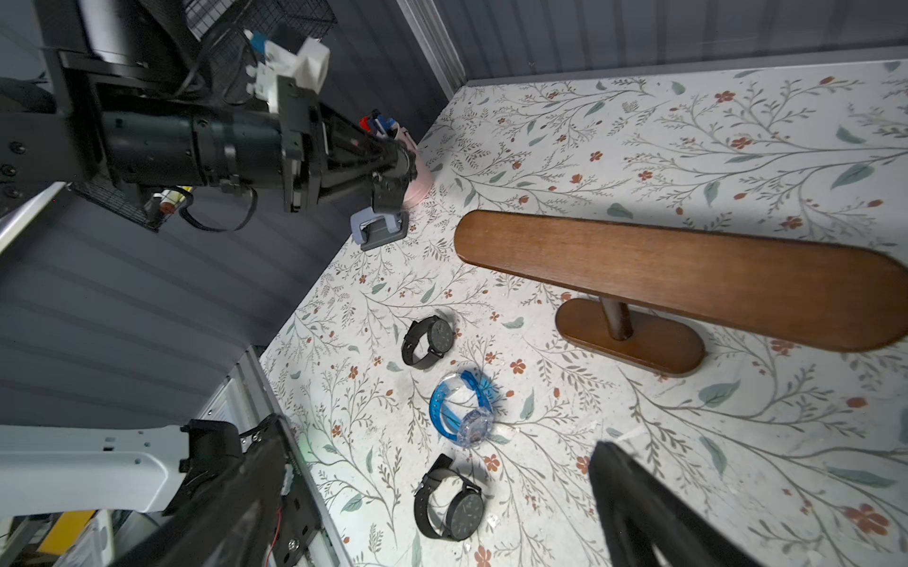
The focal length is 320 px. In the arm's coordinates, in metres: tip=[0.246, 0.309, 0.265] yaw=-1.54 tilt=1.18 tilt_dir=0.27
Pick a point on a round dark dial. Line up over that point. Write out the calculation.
Round dark dial: pixel (468, 512)
Where the gripper would land: (590, 511)
Offset right in the picture ~ -0.104 m
Offset up in the picture ~ -0.001 m
Picture right, in the arm's axes = (cos(yaw), sin(yaw)) = (cos(-1.54), sin(-1.54)) = (0.031, -1.000)
Picture up, in the arm's axes = (-sin(yaw), cos(yaw)) = (1.000, 0.031)
Move = offset right * picture right + offset up * picture up = -0.104 * (0.031, -1.000) + (-0.001) * (1.000, 0.031) = (-0.004, 0.104) m
Goal = tip + move = (0.246, 0.309) + (-0.004, 0.104) = (0.242, 0.413) m
Distance to move = sqrt((-0.004)**2 + 0.104**2) = 0.104 m
Lined up already (within 0.02 m)? 0.104 >= 0.02, so no
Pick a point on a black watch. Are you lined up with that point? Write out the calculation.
Black watch: pixel (433, 327)
Where the gripper would land: (590, 511)
Offset right in the picture ~ -0.132 m
Offset up in the picture ~ 0.178 m
Picture right, in the arm's axes = (cos(yaw), sin(yaw)) = (cos(-1.54), sin(-1.54)) = (0.031, -1.000)
Picture up, in the arm's axes = (-sin(yaw), cos(yaw)) = (1.000, 0.031)
Move = offset right * picture right + offset up * picture up = -0.132 * (0.031, -1.000) + 0.178 * (1.000, 0.031) = (0.174, 0.138) m
Goal = tip + move = (0.246, 0.309) + (0.174, 0.138) = (0.420, 0.447) m
Distance to move = sqrt(0.174**2 + 0.138**2) = 0.222 m
Lined up (within 0.02 m)? 0.222 >= 0.02, so no
